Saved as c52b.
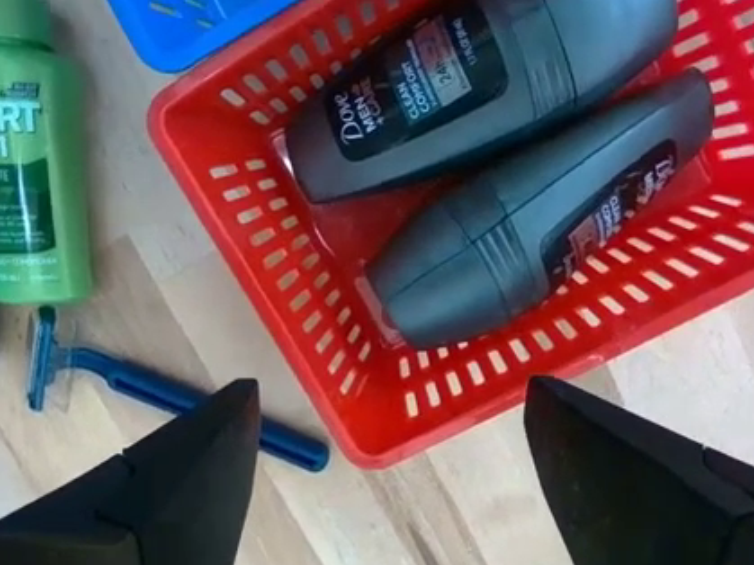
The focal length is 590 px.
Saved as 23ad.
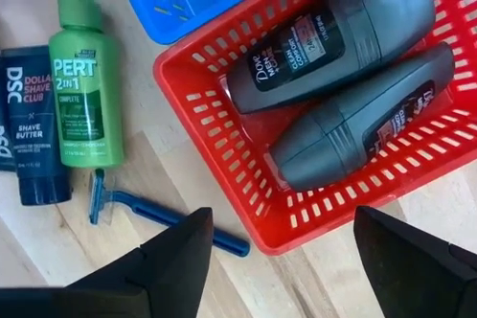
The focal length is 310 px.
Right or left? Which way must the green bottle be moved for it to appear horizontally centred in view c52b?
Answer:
right
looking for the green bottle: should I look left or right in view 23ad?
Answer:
left
